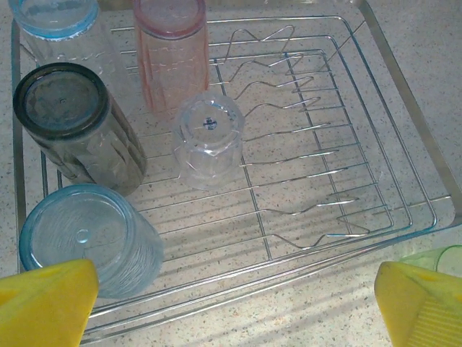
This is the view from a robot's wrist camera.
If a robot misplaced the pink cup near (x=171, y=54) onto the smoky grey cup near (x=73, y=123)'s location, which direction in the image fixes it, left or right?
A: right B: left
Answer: A
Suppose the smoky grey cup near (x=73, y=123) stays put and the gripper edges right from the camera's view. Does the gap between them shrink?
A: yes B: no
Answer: B
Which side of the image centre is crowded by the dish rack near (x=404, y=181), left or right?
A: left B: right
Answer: B
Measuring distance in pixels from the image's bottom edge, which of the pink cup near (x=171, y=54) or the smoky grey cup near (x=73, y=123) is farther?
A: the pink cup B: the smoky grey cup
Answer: A
